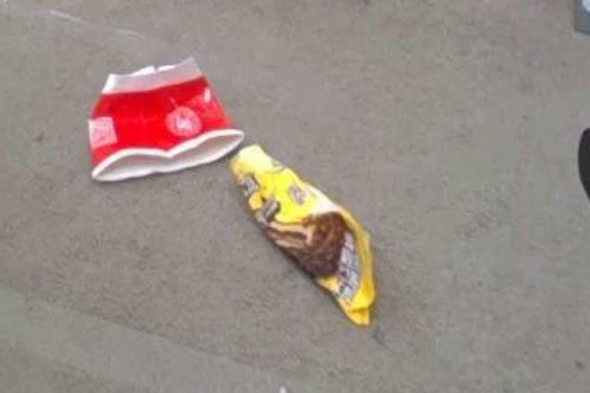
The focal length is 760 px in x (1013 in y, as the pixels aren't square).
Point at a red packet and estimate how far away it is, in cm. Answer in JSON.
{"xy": [156, 119], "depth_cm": 85.4}
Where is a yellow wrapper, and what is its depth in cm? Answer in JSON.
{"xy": [319, 233], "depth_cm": 73.7}
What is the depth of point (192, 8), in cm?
108.9
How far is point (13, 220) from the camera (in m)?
0.75
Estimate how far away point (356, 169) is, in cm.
86.1
